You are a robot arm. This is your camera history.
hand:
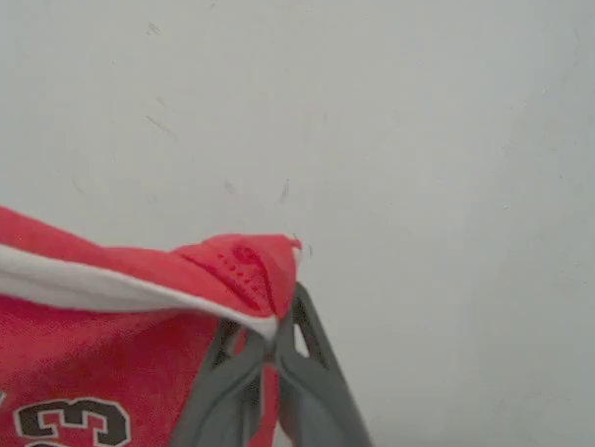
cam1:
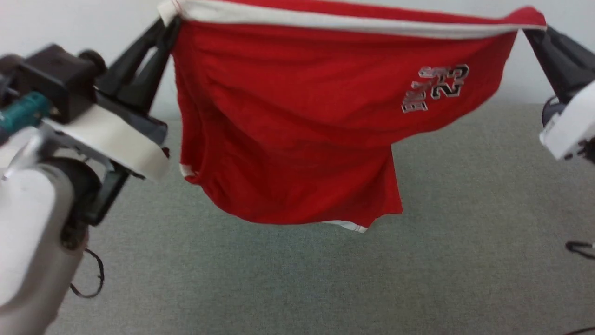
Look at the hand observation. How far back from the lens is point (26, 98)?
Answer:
0.575 m
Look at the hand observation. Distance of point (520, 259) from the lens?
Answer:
0.506 m
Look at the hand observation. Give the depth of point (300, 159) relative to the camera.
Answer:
0.528 m
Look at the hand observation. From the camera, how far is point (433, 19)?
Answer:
0.469 m
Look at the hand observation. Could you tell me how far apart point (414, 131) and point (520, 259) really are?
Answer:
0.170 m
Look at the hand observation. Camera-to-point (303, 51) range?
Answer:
0.500 m
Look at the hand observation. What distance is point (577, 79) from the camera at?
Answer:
0.457 m
